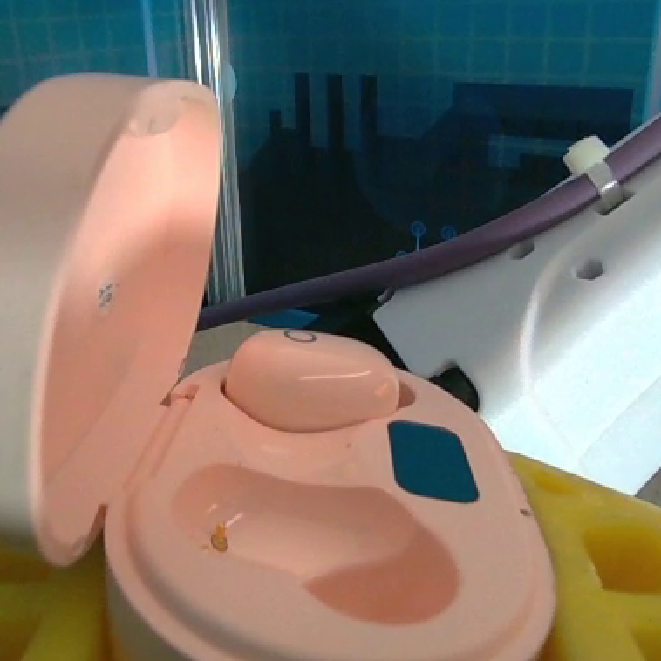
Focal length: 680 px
- Camera-to-pink charging case @ (x=335, y=524) range? Give it in cm. Return JSON.
- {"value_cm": 7.0}
- Length of the seated earbud @ (x=300, y=381) (longest side)? Give it in cm. Return JSON.
- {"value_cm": 2.3}
- At what distance from the camera does the seated earbud @ (x=300, y=381) appear? Give it in cm. Return JSON.
- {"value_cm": 8.7}
